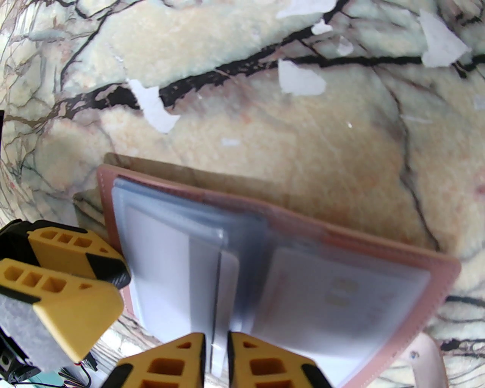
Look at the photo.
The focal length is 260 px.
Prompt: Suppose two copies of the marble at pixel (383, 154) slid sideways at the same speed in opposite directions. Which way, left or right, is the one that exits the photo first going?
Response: right

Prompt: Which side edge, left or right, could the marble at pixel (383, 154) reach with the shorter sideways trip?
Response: right

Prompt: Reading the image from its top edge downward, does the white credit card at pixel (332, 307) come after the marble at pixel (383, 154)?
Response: yes

